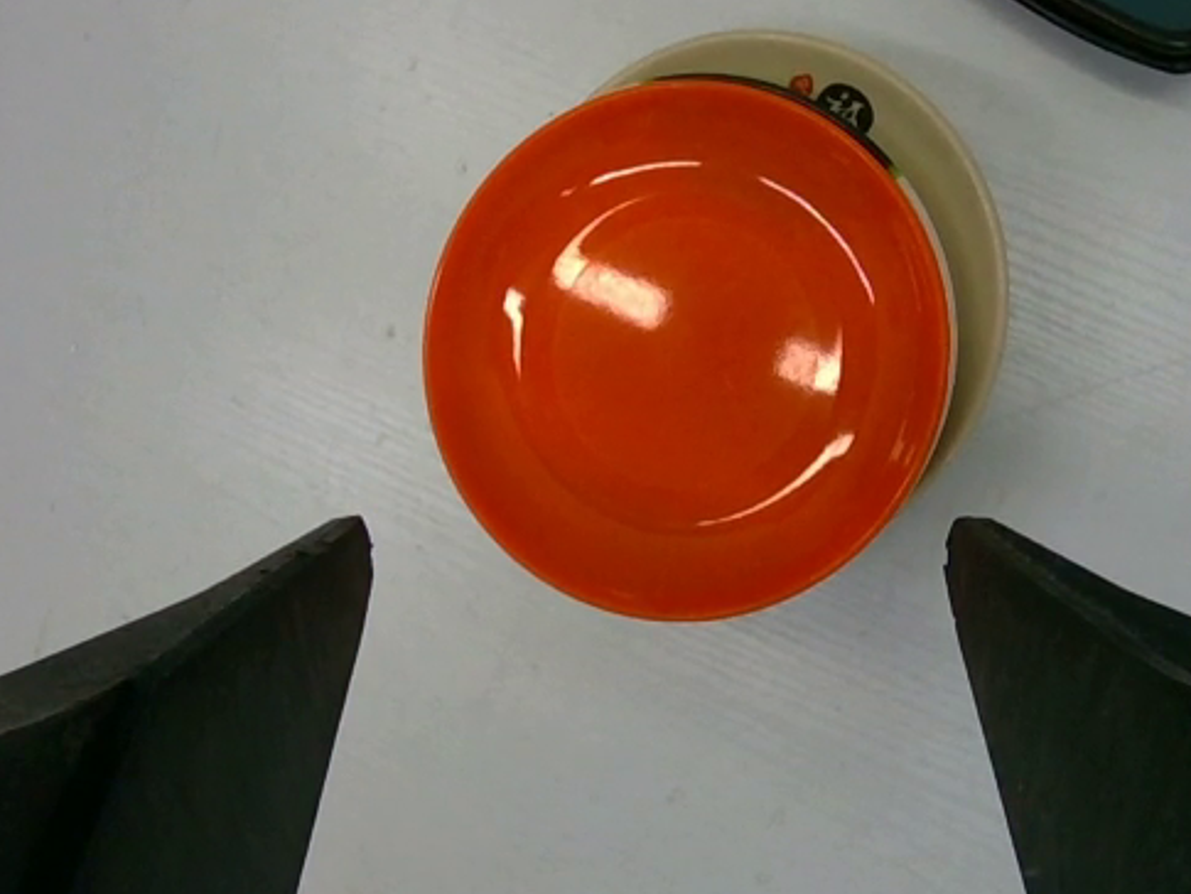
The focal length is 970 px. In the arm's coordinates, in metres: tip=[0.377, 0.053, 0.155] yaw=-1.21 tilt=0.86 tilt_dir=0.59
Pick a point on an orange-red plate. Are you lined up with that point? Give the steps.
Orange-red plate: at (686, 342)
Going straight down, the gripper lands at: (770, 471)
Gap right in the picture ≈ -0.022 m
Gap up in the picture ≈ 0.035 m
Picture right, in the arm's axes = (cos(yaw), sin(yaw)) = (cos(-1.21), sin(-1.21)) = (0.353, -0.936)
Picture up, in the arm's axes = (-sin(yaw), cos(yaw)) = (0.936, 0.353)
Move = gap right · picture right + gap up · picture up = -0.022 · (0.353, -0.936) + 0.035 · (0.936, 0.353) = (0.025, 0.033) m
New position = tip + move = (0.377, 0.053) + (0.025, 0.033) = (0.402, 0.086) m
Distance to move = √(0.025² + 0.033²) = 0.041 m
Lined up (within 0.02 m)? 0.041 ≥ 0.02, so no
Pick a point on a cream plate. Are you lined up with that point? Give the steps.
Cream plate: at (978, 251)
Going straight down, the gripper lands at: (770, 471)
Gap right in the picture ≈ 0.055 m
Gap up in the picture ≈ 0.057 m
Picture right, in the arm's axes = (cos(yaw), sin(yaw)) = (cos(-1.21), sin(-1.21)) = (0.353, -0.936)
Picture up, in the arm's axes = (-sin(yaw), cos(yaw)) = (0.936, 0.353)
Move = gap right · picture right + gap up · picture up = 0.055 · (0.353, -0.936) + 0.057 · (0.936, 0.353) = (0.073, -0.031) m
New position = tip + move = (0.377, 0.053) + (0.073, -0.031) = (0.450, 0.022) m
Distance to move = √(0.073² + (-0.031)²) = 0.079 m
Lined up (within 0.02 m)? 0.079 ≥ 0.02, so no
